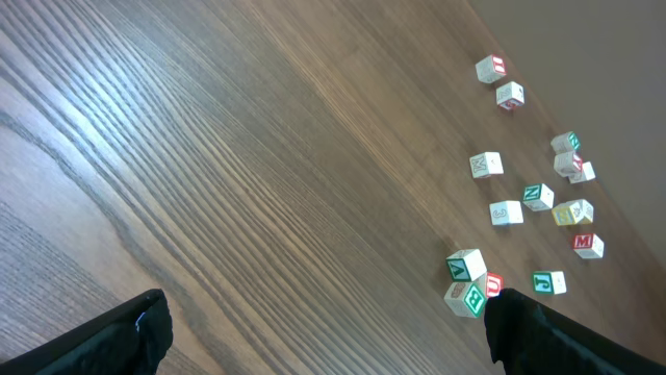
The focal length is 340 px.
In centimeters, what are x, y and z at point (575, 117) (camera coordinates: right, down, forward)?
(43.9, -13.0, 60.8)

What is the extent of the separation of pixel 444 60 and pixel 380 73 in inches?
5.20

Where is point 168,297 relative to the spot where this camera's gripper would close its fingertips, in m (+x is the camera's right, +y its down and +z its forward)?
(-0.132, 0.053, 0.172)

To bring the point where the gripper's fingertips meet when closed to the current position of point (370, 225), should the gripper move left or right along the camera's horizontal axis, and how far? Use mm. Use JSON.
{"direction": "right", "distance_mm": 41}

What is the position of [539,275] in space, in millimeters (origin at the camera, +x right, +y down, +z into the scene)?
(294, 125, 480)

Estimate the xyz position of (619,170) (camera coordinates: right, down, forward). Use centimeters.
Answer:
(53.4, -3.4, 62.6)

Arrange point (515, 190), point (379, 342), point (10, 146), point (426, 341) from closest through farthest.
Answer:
point (10, 146) < point (379, 342) < point (426, 341) < point (515, 190)

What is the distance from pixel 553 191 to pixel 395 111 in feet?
1.09

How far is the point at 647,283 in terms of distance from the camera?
0.65 metres

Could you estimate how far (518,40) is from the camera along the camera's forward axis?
574mm

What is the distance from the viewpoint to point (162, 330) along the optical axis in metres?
0.09

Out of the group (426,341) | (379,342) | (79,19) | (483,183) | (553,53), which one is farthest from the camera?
(553,53)

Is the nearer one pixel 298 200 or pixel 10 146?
pixel 10 146

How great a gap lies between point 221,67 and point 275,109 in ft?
0.21

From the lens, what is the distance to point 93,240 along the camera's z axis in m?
0.25

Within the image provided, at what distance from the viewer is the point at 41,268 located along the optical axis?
23.5 cm

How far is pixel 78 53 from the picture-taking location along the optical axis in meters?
0.28

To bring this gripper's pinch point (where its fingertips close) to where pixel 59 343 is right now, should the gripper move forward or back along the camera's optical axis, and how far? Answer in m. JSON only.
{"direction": "back", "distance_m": 0.032}

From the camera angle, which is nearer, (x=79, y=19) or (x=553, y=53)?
(x=79, y=19)

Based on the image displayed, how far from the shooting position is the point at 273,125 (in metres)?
0.34

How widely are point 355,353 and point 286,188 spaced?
17.7 cm

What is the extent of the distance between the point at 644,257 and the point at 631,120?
0.969ft

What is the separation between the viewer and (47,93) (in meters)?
0.26

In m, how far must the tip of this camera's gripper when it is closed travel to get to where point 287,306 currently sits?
0.23

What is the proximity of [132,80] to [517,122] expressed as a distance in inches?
21.43

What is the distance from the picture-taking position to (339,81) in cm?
39.7

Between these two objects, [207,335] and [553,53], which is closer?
[207,335]
